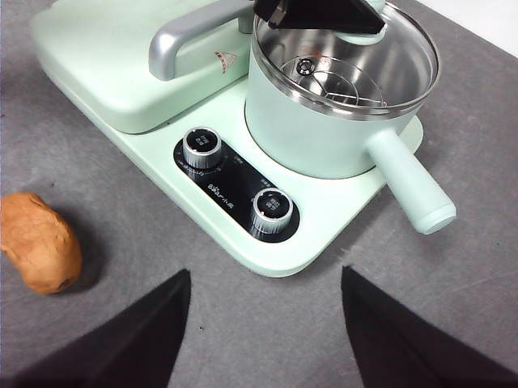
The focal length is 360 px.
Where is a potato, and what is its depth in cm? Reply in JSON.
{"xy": [36, 242], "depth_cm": 28.0}
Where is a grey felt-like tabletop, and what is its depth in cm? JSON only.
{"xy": [486, 267], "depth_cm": 37.9}
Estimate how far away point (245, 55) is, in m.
0.38
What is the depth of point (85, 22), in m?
0.36
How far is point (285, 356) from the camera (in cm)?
30.5
